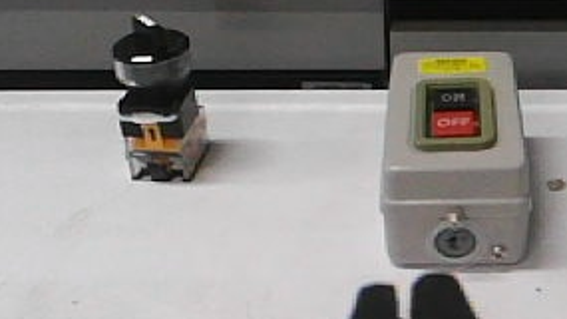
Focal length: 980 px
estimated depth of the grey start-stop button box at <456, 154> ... 38.1cm.
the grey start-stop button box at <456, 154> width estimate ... 5.7cm.
